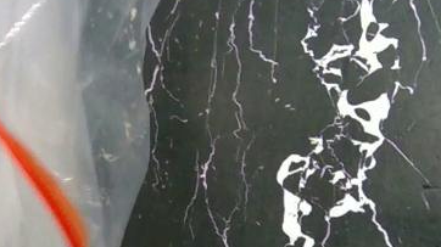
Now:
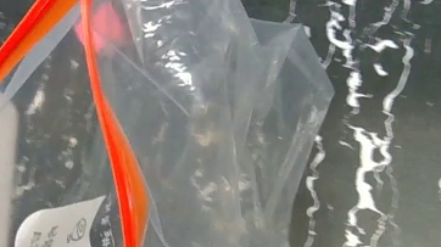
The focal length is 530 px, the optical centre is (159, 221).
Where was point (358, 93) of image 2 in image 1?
out of view
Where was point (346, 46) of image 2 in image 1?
out of view
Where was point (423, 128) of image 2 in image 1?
out of view
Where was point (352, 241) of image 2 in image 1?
out of view
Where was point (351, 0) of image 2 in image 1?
out of view
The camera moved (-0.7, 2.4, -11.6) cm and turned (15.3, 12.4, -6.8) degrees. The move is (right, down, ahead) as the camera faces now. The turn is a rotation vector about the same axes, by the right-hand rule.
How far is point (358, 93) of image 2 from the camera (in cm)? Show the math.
Same point in image 1: out of view, so can't triangulate
Depth ~ 39.8 cm
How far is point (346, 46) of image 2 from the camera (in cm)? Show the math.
Same point in image 1: out of view, so can't triangulate
Depth ~ 41.0 cm
